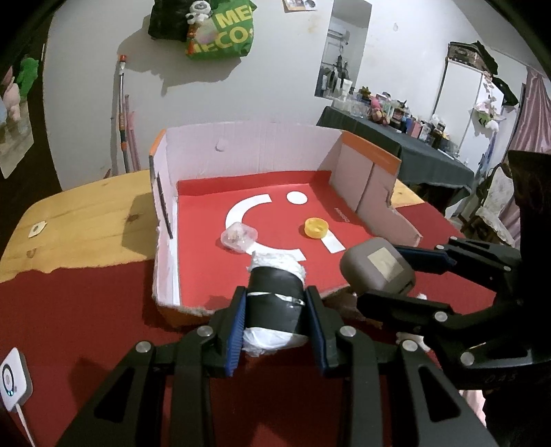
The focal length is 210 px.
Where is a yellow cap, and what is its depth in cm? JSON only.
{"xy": [316, 227], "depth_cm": 26.6}
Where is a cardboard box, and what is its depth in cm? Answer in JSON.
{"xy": [199, 165], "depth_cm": 27.7}
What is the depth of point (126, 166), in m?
0.989
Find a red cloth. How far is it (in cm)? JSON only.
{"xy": [107, 318], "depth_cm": 14.7}
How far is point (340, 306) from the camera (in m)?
0.167
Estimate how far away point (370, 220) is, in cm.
29.8
